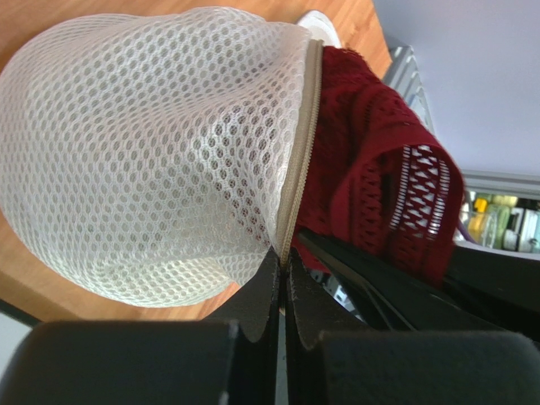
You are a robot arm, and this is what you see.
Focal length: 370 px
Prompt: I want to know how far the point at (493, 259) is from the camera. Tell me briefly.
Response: The point at (493, 259) sits about 12.6 centimeters away.

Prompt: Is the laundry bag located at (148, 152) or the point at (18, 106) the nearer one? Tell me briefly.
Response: The laundry bag located at (148, 152), it seems.

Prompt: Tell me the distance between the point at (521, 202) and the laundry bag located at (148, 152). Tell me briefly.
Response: roughly 429.2 centimeters

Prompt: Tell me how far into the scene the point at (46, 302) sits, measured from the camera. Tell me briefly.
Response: About 22.0 centimeters.

